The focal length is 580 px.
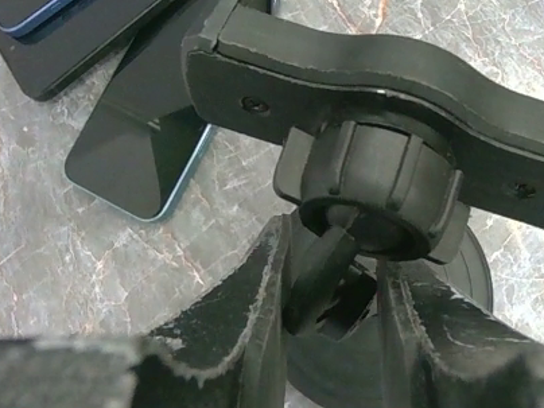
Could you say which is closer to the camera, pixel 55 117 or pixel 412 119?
pixel 412 119

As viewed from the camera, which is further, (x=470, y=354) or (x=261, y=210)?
(x=261, y=210)

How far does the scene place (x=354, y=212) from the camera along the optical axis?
93 millimetres

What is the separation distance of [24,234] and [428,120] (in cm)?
30.4

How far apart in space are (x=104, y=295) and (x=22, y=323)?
1.91 inches

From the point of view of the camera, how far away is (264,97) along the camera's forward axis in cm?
10.0

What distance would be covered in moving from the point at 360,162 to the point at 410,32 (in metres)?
0.236

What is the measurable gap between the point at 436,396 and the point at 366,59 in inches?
2.01

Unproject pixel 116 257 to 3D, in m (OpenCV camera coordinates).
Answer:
(-0.081, 0.028, 0.328)

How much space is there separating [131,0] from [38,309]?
0.176 m

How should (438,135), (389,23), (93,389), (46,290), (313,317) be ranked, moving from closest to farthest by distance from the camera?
(93,389) < (438,135) < (313,317) < (389,23) < (46,290)

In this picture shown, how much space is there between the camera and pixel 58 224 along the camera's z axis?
0.341 metres

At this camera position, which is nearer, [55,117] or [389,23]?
[389,23]

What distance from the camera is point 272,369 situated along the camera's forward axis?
9.7 centimetres

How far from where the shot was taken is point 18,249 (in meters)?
0.345

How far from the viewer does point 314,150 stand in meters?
0.098

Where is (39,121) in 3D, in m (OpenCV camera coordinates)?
(-0.132, -0.048, 0.354)

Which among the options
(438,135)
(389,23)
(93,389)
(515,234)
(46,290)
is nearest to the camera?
(93,389)

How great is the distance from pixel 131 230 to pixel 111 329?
0.052 metres

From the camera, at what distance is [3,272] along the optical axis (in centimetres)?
34.5

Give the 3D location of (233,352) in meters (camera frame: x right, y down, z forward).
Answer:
(-0.004, 0.018, 0.074)

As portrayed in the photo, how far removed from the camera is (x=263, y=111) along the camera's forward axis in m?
0.103

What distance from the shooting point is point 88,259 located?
1.090 ft
